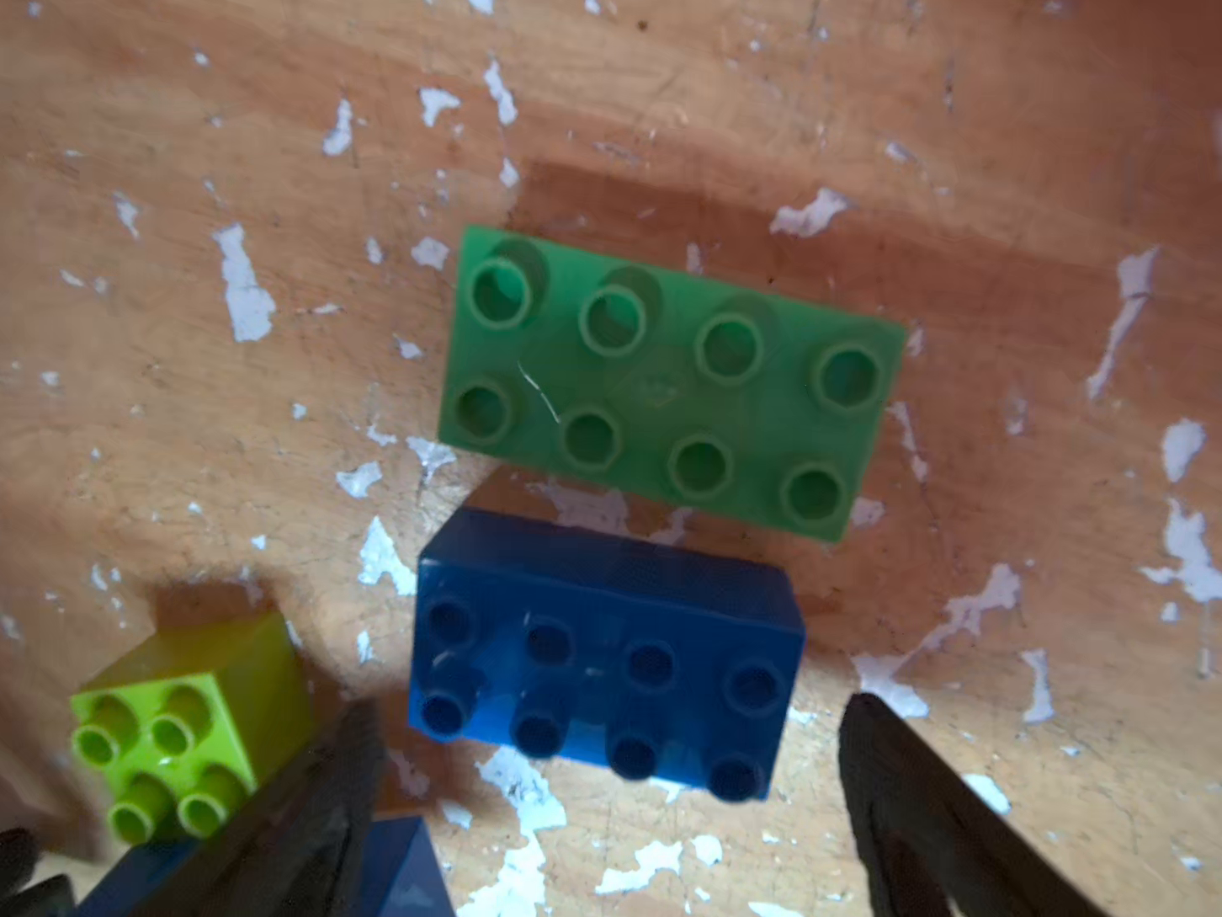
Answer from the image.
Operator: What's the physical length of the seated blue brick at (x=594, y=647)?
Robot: around 6.0 cm
